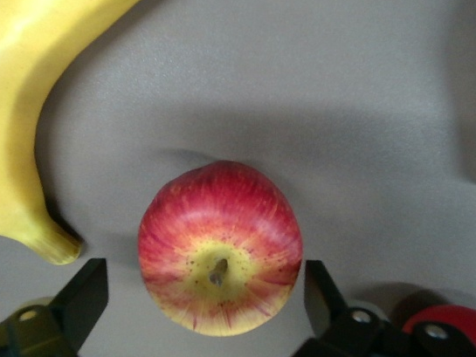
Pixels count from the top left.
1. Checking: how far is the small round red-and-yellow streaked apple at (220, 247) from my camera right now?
5.1 in
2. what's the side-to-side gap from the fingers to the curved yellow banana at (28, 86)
3.2 in to the left
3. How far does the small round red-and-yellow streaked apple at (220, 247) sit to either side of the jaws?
0.3 in to the right
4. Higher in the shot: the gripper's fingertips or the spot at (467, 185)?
the spot at (467, 185)
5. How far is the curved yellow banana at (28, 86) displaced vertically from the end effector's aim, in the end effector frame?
3.6 in up
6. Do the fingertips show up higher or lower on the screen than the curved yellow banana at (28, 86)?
lower
